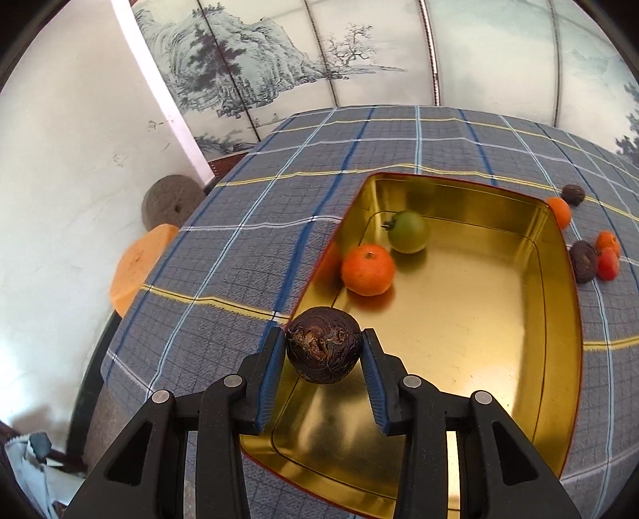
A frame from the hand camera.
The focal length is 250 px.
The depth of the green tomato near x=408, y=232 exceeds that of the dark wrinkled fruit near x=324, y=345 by 80mm.
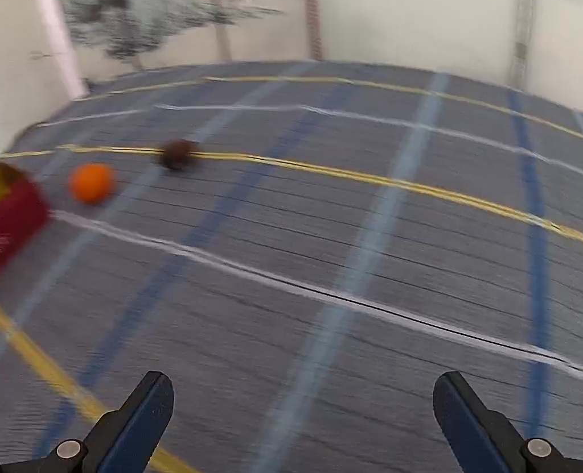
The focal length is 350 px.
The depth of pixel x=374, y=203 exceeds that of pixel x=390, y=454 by 114mm.
